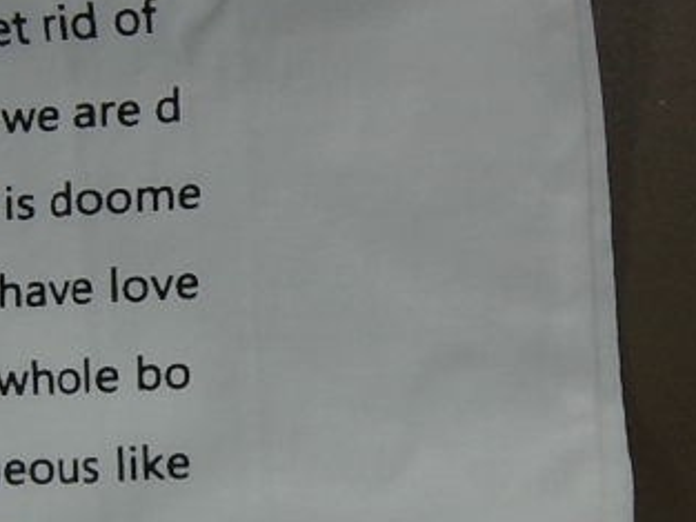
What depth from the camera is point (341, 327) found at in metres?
0.251

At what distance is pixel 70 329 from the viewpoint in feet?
0.845

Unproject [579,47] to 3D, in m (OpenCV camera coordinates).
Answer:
(0.056, -0.051, 0.249)

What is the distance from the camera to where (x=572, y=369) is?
0.800 ft

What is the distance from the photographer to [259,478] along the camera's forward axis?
249 millimetres

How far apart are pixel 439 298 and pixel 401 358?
0.057 ft

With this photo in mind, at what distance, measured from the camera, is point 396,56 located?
25.5cm

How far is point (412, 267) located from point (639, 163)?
0.198 ft

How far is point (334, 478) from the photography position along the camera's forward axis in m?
0.247

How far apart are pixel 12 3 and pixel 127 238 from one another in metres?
0.066

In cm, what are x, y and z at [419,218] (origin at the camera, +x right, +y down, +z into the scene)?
(1.7, -1.0, 25.1)

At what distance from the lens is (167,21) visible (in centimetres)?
26.2

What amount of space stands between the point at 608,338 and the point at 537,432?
0.028 m

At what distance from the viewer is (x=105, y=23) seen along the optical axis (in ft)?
0.867

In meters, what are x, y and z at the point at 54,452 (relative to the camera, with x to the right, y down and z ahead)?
(-0.073, 0.047, 0.255)

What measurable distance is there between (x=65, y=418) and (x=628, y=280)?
0.142 meters

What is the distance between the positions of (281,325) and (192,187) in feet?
0.134

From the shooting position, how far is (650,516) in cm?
23.9

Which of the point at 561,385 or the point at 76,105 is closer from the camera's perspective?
the point at 561,385

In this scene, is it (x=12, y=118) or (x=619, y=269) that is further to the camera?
(x=12, y=118)
